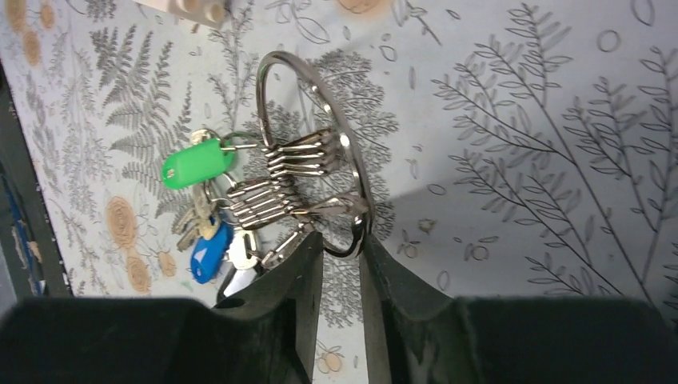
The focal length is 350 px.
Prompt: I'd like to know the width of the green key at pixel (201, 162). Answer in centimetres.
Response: approximately 2 cm

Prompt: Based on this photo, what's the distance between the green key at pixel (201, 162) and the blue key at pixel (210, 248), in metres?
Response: approximately 0.05 m

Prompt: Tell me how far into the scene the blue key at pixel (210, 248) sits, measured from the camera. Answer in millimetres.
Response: approximately 206 mm

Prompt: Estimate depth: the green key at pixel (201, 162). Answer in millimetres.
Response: approximately 192 mm

